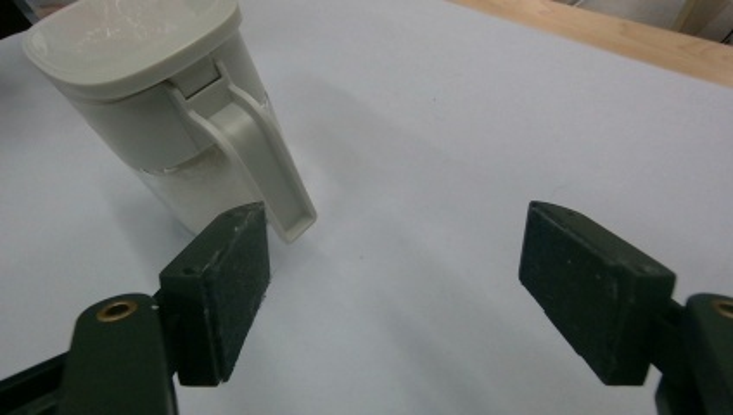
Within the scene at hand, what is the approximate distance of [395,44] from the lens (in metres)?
0.330

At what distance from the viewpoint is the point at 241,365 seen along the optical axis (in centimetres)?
17.3

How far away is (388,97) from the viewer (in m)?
0.284

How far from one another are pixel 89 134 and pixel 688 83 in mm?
446

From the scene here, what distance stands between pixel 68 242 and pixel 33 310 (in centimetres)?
4.5

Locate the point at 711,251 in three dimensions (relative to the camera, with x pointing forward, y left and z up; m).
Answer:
(0.175, -0.162, -0.021)

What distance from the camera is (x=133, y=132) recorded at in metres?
0.145

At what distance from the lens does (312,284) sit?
195 mm

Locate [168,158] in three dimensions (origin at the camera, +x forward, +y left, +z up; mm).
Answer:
(157, 83, 21)

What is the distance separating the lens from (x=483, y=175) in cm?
22.3

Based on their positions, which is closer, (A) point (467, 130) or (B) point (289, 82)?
(A) point (467, 130)

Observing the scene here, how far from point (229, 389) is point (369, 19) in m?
0.334

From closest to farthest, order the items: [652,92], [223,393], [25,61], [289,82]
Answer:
[223,393] < [652,92] < [289,82] < [25,61]

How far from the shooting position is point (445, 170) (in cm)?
23.0

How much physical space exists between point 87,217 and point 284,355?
0.177 meters

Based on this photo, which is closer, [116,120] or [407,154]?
[116,120]

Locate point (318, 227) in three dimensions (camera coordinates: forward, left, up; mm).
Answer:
(217, 27, -12)

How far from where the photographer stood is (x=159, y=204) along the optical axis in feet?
0.803

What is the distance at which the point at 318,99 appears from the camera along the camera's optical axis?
293 mm

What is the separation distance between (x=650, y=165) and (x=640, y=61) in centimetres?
10.7

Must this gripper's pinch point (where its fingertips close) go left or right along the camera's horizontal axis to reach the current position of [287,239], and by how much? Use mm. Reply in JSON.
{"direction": "left", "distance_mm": 46}

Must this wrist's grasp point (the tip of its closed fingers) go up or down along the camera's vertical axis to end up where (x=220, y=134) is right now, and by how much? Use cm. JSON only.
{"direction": "up", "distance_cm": 3.4}

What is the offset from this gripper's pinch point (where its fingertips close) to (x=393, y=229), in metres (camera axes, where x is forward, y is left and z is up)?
(0.097, -0.006, -0.006)

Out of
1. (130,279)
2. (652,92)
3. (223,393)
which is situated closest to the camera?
(223,393)

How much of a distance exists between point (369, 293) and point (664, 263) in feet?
0.458

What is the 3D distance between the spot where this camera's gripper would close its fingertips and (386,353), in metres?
0.081
